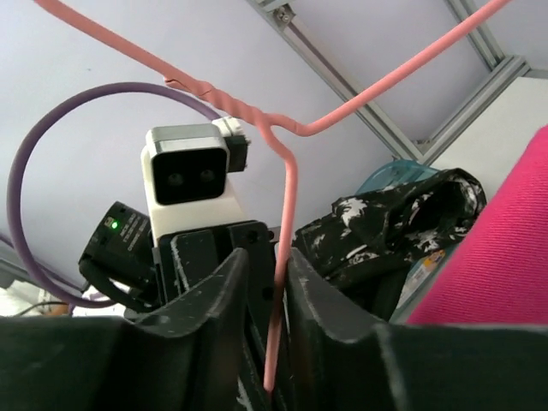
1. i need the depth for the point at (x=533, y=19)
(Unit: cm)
59.4
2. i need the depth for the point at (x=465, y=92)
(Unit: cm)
76.8
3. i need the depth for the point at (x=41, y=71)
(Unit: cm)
57.2
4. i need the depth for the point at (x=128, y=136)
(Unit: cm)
65.0
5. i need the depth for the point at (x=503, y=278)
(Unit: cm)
15.3
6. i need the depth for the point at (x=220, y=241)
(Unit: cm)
18.5
